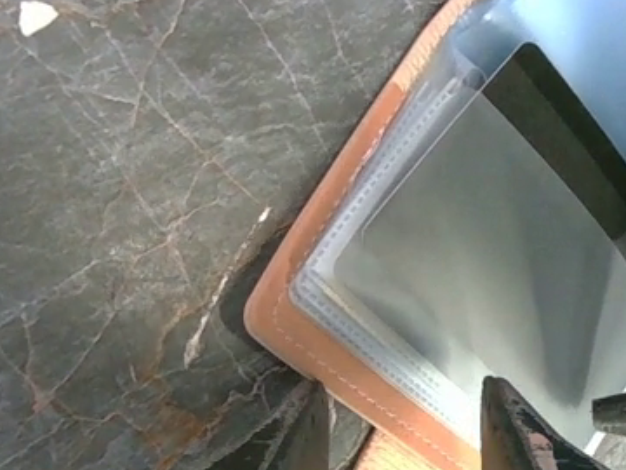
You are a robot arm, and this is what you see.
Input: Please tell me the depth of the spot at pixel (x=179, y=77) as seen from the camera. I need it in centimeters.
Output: approx. 13.9cm
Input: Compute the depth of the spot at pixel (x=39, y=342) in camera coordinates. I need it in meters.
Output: approx. 0.129m
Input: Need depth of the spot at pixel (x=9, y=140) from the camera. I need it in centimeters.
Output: approx. 12.7cm
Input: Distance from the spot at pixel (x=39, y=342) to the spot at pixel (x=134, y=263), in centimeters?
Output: approx. 2.0cm
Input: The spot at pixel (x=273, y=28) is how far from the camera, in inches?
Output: approx. 5.8in
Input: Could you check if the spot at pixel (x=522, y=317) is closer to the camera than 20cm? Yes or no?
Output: yes
